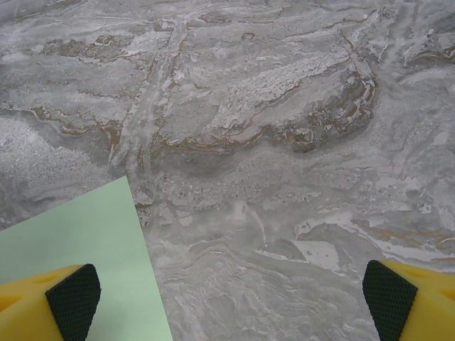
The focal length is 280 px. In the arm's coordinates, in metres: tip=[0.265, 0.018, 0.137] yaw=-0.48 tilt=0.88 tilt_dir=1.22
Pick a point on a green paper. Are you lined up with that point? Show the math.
Green paper: at (94, 229)
Going straight down, the gripper lands at: (257, 287)
Error right in the picture ≈ -0.140 m
Error up in the picture ≈ 0.051 m
Picture right, in the arm's axes = (cos(yaw), sin(yaw)) = (cos(-0.48), sin(-0.48)) = (0.887, -0.462)
Picture up, in the arm's axes = (-sin(yaw), cos(yaw)) = (0.462, 0.887)
Move = error right × picture right + error up × picture up = -0.140 × (0.887, -0.462) + 0.051 × (0.462, 0.887) = (-0.101, 0.110) m
New position = tip + move = (0.265, 0.018) + (-0.101, 0.110) = (0.164, 0.128) m
Distance to move = √((-0.101)² + 0.110²) = 0.149 m
Lined up (within 0.02 m)? 0.149 ≥ 0.02, so no
